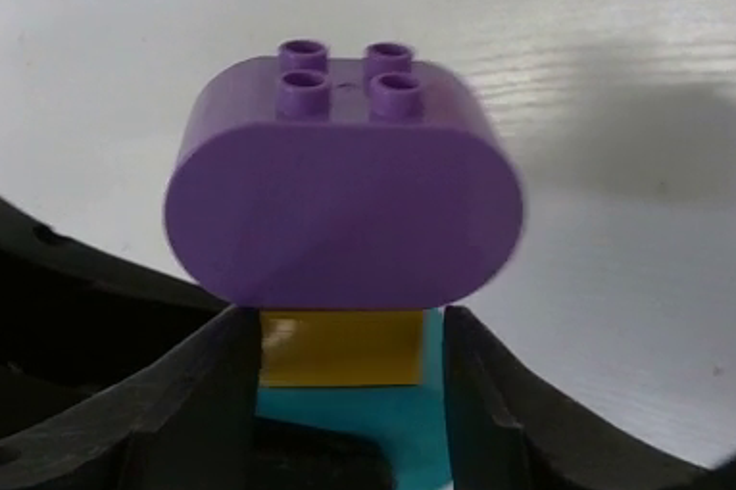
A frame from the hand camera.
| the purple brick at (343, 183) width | 5.8 centimetres |
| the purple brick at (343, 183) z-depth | 12.8 centimetres |
